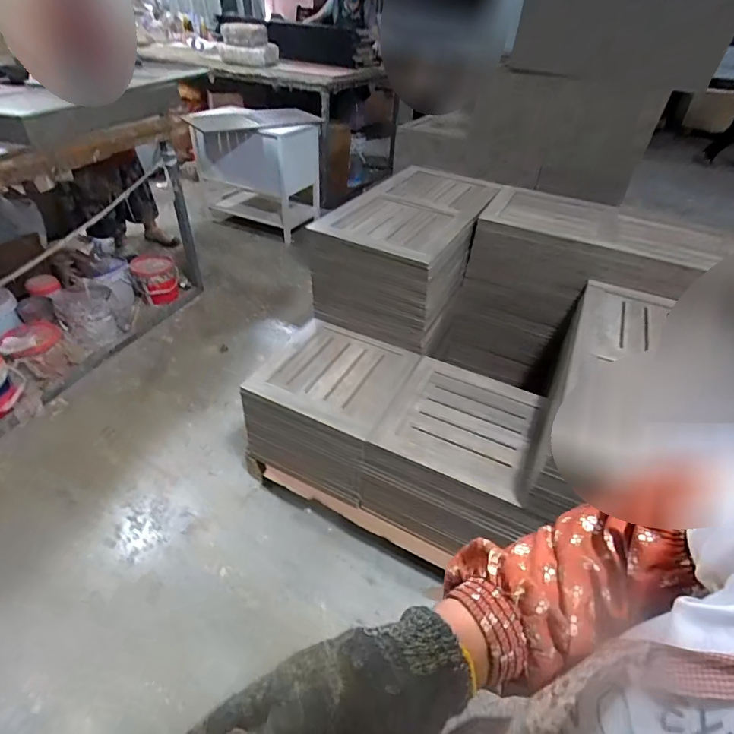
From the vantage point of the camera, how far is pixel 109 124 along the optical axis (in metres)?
1.36

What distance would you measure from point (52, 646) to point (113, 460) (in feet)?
1.76

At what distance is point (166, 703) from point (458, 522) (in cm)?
78.6

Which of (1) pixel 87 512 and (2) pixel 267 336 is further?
(2) pixel 267 336

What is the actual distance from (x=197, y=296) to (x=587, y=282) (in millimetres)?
1700

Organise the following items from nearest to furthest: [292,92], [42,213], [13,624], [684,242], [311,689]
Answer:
1. [311,689]
2. [13,624]
3. [684,242]
4. [42,213]
5. [292,92]

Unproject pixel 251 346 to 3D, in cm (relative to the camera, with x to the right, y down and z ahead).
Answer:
(-51.6, -9.0, 193.6)

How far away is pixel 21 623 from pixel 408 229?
55.64 inches

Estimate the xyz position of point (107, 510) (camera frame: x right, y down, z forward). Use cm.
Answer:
(-76.9, 42.7, 128.0)

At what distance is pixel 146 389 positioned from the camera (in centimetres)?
166.3

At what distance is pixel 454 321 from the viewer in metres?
1.62

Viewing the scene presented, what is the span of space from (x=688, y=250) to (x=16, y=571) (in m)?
2.04

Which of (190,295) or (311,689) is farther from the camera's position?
(190,295)

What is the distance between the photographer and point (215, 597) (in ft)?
3.70

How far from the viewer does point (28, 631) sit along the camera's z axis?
1.01 meters

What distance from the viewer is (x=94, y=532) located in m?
1.22

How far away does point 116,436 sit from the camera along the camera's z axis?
1.48m

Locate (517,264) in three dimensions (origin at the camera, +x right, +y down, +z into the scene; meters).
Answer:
(0.481, -0.328, 1.384)

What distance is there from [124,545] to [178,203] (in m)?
1.32

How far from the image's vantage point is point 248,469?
4.653 ft

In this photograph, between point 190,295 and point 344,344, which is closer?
point 344,344

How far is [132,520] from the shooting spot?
4.173ft

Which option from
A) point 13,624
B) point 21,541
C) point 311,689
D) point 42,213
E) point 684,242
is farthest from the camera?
point 42,213
